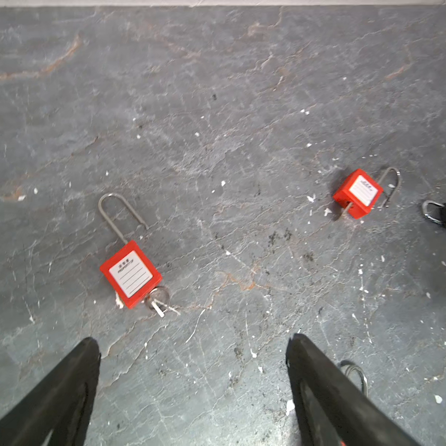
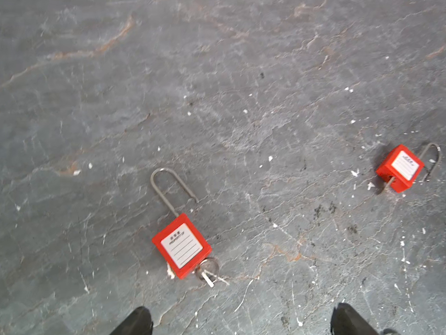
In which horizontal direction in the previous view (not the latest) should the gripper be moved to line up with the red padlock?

right

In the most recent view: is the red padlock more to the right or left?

right

